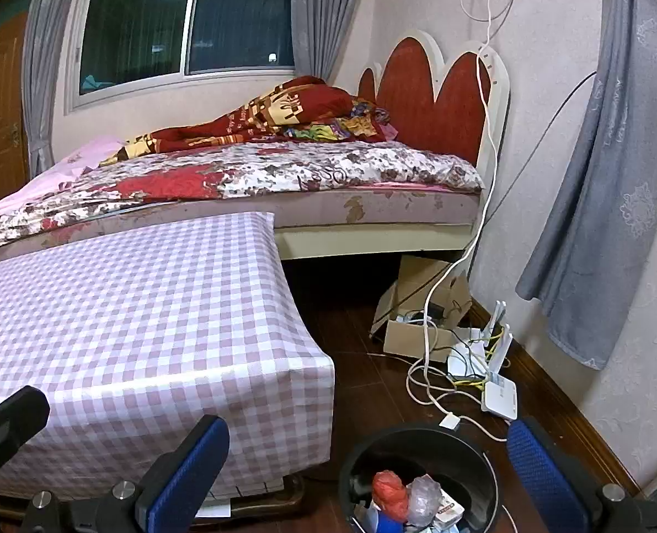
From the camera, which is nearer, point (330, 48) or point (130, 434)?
point (130, 434)

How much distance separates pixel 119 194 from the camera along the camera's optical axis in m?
0.754

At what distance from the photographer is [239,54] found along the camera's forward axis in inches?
73.99

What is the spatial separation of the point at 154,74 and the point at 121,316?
82.87 inches

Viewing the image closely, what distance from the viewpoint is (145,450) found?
31.9cm

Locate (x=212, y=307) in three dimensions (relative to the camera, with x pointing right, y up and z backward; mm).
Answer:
(-153, -49, -426)

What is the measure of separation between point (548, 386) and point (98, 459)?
1.042 m

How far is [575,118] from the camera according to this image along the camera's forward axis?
651 mm

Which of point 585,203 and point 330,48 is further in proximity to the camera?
point 330,48

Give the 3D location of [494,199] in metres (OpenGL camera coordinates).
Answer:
(0.536, 0.237, -1.011)

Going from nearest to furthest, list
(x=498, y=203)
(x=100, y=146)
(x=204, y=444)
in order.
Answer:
1. (x=204, y=444)
2. (x=498, y=203)
3. (x=100, y=146)

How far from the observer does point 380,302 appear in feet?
3.822

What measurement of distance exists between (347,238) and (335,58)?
1639mm

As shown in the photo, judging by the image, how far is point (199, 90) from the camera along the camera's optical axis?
73.61 inches

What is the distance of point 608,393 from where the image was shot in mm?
574

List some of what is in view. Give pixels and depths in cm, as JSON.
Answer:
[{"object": "bed", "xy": [281, 183], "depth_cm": 84.1}, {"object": "cardboard box", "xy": [412, 327], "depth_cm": 93.4}, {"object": "router", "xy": [501, 395], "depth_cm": 77.5}, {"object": "black bin", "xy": [418, 498], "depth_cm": 41.7}]

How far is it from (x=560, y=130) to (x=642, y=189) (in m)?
0.405

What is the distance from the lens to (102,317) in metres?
0.408
